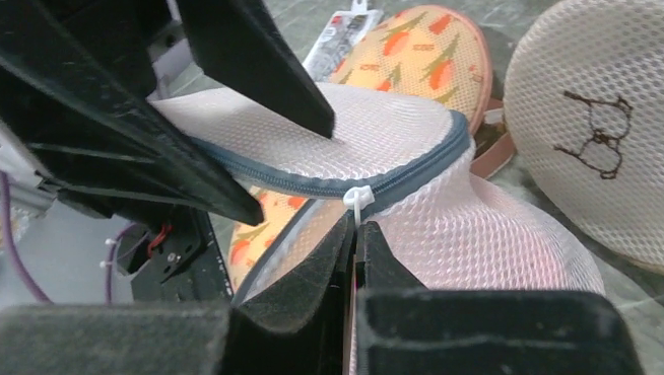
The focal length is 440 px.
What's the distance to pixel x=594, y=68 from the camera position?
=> It's roughly 20.7 cm from the lens.
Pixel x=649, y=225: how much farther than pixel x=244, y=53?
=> Close to 4.8 cm.
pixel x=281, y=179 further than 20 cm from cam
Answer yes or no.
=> no
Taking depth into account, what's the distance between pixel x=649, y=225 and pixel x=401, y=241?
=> Best guess: 16.4 cm.
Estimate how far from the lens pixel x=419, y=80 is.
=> I'd say 37.0 cm.
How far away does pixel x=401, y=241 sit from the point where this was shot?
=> The camera is 15.9 cm from pixel x=401, y=241.
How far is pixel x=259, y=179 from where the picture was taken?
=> Looks like 16.0 cm.
